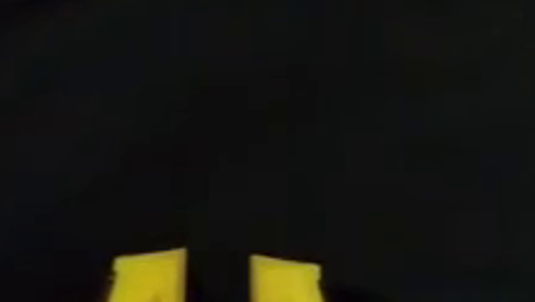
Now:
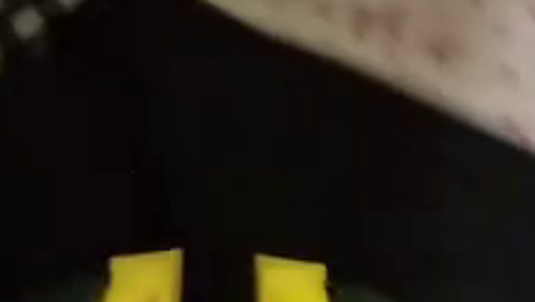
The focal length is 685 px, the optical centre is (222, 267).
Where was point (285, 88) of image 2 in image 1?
out of view
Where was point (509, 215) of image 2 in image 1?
out of view
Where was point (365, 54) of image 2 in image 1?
out of view
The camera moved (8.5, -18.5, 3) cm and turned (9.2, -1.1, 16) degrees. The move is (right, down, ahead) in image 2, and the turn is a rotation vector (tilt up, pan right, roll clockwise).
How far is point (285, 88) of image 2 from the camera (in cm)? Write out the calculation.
Match in image 1: out of view, so can't triangulate
Depth by eye ≈ 27.9 cm
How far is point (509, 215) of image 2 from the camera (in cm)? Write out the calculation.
Match in image 1: out of view, so can't triangulate
Depth by eye ≈ 24.6 cm
